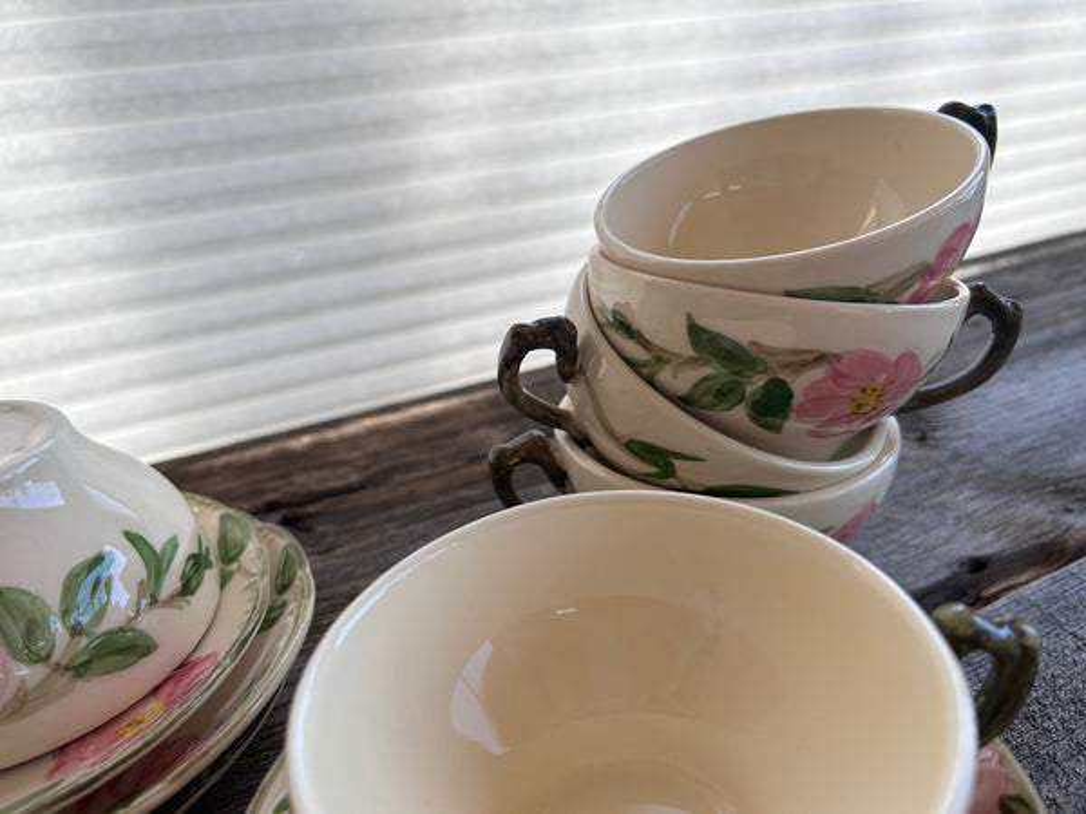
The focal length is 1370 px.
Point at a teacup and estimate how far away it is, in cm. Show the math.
Location: (793, 355)
Edge pixels: (609, 340), (1000, 366)
Size in the image = √((1000 − 609)² + (366 − 340)²) = 392 px
Real size ≈ 10.1 cm
Distance from the camera = focal length × real size ÷ size in the image = 1370 × 10.1 ÷ 392 = 35.3 cm
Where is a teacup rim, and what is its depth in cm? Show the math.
Location: (809, 250)
Edge pixels: (596, 228), (990, 156)
Size in the image = √((990 − 596)² + (228 − 156)²) = 401 px
Real size ≈ 10.2 cm
Distance from the camera = focal length × real size ÷ size in the image = 1370 × 10.2 ÷ 401 = 34.8 cm
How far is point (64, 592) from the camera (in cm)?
31.8
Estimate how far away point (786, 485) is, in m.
0.36
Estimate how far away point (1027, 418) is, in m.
0.46
